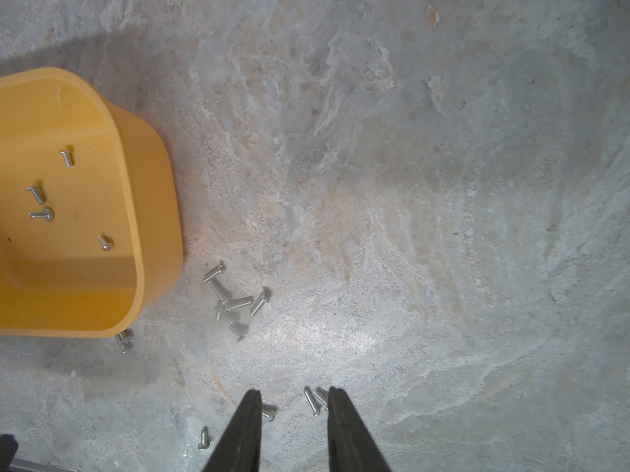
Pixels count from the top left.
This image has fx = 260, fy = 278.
Question: If I'm looking through this camera, how far away is point column 100, row 450? Tell me briefly.
Answer: Roughly 28.5 centimetres from the viewpoint.

Question: Determine whether point column 32, row 77 is positioned farther from the camera than point column 216, row 436.
Answer: No

Question: Can you tell how far point column 264, row 328 is from the camera? Tell me briefly.
Answer: 23.1 centimetres from the camera.

Question: Check whether the distance from the camera to point column 475, row 445 exceeds 10 centimetres.
Answer: Yes

Question: What's the straight distance from point column 510, row 59 over to point column 475, row 445? Tell me briefly.
Answer: About 26.4 centimetres, straight-line.

Question: i need the depth for point column 510, row 59
Tell me briefly.
Answer: I'd estimate 18.0 centimetres.

Question: What distance is point column 332, row 243 from the camera at? Tell me briefly.
Answer: Depth: 21.2 centimetres.

